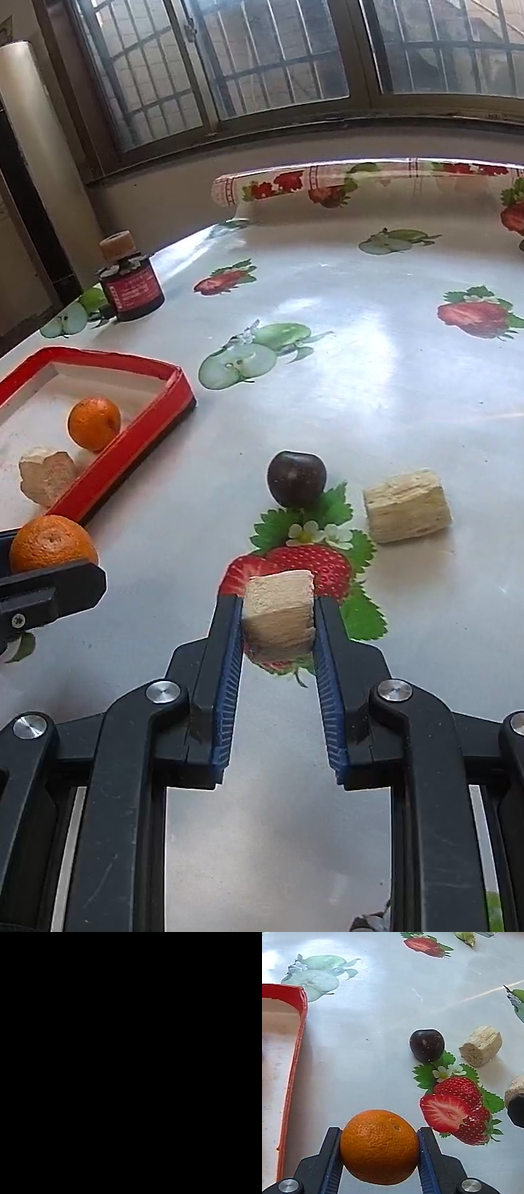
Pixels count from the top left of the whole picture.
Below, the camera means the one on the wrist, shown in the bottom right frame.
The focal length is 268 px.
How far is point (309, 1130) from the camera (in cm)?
17.1
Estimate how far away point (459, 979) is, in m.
0.312
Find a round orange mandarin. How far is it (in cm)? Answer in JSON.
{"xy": [380, 1147], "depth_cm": 10.3}
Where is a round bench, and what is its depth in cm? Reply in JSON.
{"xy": [374, 989], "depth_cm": 27.2}
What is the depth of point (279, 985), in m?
0.208
